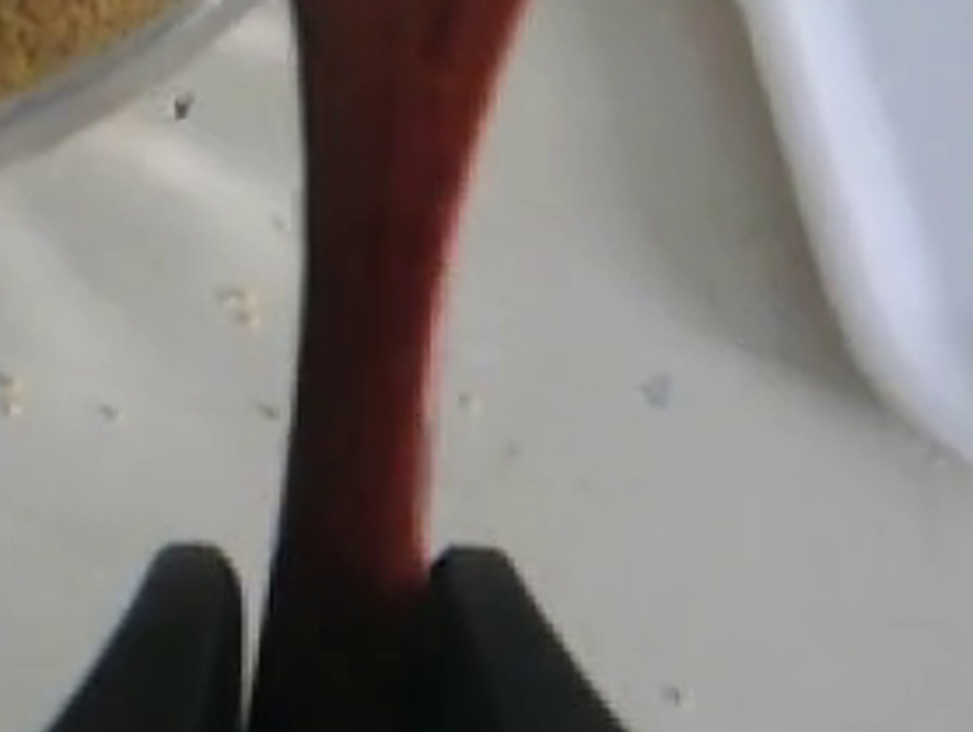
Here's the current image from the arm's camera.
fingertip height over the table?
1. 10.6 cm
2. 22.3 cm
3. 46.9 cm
1
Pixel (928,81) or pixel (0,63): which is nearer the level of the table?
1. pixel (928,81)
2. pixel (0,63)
1
